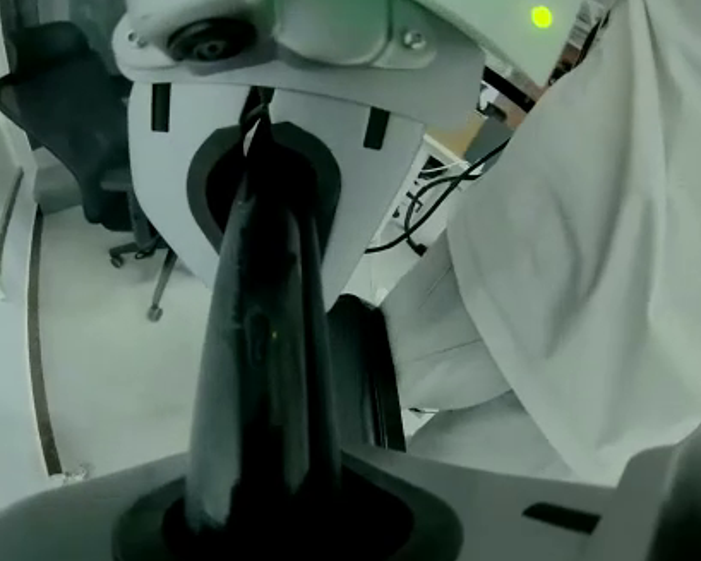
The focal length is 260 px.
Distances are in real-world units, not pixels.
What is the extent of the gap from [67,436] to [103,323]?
47.4 cm

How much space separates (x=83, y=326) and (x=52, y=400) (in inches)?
12.89

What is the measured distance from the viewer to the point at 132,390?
655mm

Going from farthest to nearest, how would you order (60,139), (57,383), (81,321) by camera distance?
(81,321) > (57,383) > (60,139)

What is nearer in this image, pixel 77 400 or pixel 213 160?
pixel 213 160

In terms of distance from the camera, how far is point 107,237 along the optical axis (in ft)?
3.171

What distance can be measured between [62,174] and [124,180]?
47.11 inches

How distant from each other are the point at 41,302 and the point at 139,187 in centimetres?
134.4

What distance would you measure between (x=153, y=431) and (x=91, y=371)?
1.131 ft

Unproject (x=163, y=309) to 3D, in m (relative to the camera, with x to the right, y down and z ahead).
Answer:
(-0.779, 0.111, 0.901)

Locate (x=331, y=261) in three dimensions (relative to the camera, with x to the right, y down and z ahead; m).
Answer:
(-0.008, -0.008, 0.108)

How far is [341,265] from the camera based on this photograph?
11.0cm

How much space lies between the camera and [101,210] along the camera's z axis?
1.964 feet

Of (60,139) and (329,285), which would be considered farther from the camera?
(60,139)

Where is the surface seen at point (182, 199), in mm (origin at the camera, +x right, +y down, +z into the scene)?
(-56, -30, 76)

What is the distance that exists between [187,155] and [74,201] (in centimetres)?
181.5

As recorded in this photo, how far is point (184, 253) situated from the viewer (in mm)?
91

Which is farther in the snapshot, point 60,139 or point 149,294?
point 149,294

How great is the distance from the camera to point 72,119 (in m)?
0.451

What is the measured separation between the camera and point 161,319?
872mm

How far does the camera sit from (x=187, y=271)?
1072 millimetres

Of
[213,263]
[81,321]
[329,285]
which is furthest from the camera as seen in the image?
[81,321]

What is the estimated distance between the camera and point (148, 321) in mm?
836
